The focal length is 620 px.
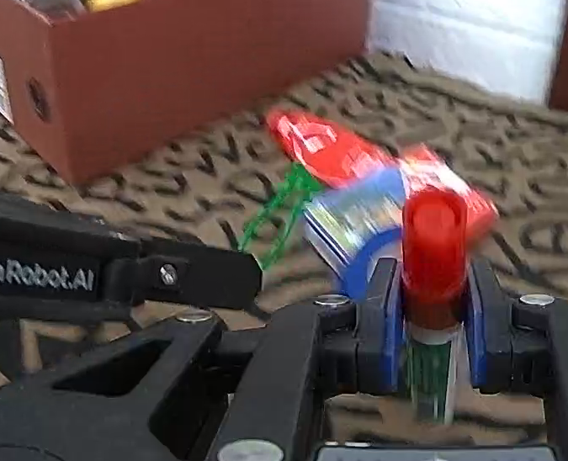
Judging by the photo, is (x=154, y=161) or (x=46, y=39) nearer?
(x=46, y=39)

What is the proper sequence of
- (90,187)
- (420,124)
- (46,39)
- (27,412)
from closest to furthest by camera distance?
(27,412)
(46,39)
(90,187)
(420,124)

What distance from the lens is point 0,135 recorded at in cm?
43.4

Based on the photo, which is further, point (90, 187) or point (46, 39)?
point (90, 187)

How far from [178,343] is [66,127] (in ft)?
0.977

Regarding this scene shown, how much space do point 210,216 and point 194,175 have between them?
0.133ft

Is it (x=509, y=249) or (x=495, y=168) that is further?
(x=495, y=168)

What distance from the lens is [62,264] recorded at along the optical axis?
0.108 meters

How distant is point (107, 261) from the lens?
0.115m

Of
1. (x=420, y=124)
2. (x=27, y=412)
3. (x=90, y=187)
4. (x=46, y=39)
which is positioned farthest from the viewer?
(x=420, y=124)

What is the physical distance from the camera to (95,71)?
1.146ft

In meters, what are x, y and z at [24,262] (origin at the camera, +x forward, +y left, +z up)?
(0.103, 0.045, -0.007)

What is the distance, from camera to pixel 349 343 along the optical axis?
97mm

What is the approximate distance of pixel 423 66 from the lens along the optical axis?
54.0cm

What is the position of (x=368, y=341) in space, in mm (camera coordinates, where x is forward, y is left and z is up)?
(96, -13, -17)

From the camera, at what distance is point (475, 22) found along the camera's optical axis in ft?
1.603

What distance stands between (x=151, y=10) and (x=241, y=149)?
105mm

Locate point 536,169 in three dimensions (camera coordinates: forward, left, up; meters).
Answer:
(0.382, -0.162, 0.037)

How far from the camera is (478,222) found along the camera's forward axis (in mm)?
326

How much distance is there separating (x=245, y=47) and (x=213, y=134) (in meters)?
0.063

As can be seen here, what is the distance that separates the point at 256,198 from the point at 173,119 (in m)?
0.090

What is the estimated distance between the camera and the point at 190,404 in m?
0.083
